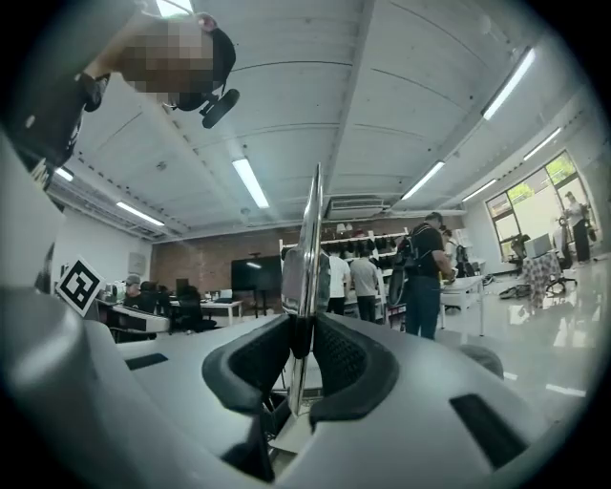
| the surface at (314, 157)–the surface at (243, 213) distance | 1.69 metres |
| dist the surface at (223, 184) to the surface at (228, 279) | 2.36 metres |
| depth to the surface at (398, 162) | 2.20 metres |
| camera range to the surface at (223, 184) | 2.40 metres |
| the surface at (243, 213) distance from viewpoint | 2.72 metres |
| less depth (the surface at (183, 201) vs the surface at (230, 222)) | the surface at (183, 201) |
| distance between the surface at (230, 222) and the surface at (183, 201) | 1.40 metres |
